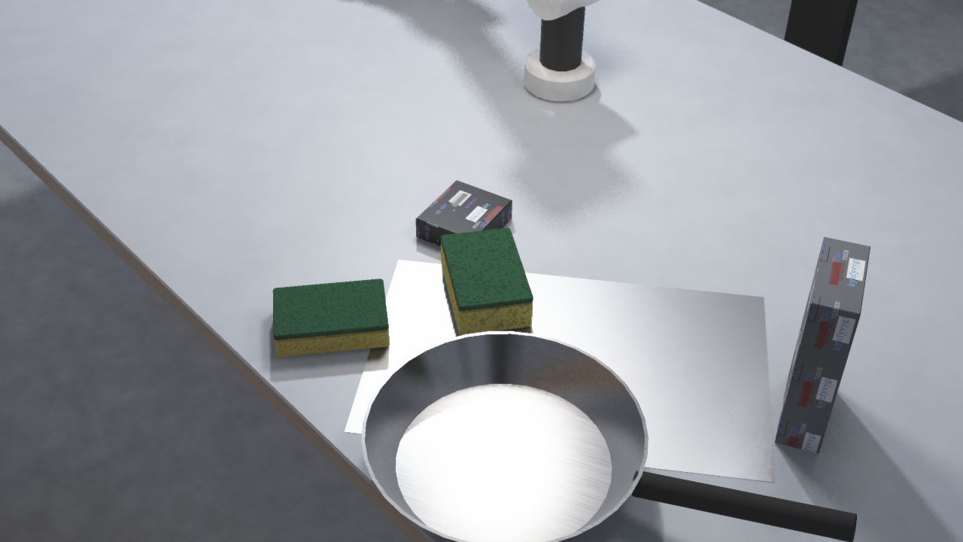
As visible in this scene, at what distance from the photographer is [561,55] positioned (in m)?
1.42

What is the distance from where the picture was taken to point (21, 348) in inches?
94.84

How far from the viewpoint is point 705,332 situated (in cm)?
112.5

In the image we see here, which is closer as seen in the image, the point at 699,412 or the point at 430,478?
the point at 430,478

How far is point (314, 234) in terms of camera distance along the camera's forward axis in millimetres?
1236

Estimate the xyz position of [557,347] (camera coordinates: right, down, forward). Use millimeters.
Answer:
(69, 69, 1048)

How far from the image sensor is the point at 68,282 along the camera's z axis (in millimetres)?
2568

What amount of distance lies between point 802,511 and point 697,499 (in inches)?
3.17

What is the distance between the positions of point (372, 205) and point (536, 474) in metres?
0.42

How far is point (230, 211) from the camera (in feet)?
4.15

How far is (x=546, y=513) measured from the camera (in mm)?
952

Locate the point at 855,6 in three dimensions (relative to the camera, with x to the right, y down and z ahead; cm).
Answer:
(85.2, -60.3, 263.0)

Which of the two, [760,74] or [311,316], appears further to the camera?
[760,74]

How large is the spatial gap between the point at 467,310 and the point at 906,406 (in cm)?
41.3

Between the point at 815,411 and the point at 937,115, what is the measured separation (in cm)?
61.2

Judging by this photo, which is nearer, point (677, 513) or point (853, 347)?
point (677, 513)

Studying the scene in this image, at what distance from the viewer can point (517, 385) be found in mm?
1063
